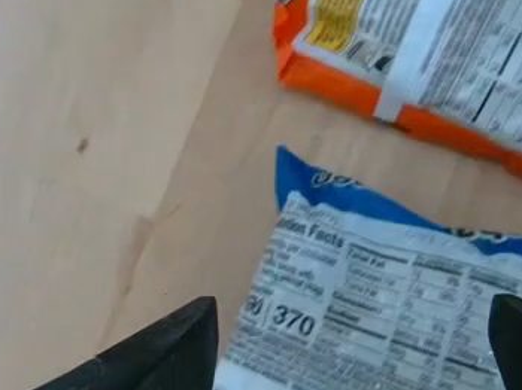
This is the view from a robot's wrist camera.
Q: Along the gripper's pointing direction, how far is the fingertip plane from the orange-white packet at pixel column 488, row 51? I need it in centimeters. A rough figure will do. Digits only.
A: 5
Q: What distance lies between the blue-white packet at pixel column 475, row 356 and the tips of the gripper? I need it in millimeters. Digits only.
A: 36
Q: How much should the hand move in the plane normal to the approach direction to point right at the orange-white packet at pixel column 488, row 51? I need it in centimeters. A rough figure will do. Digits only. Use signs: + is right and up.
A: 4, 6
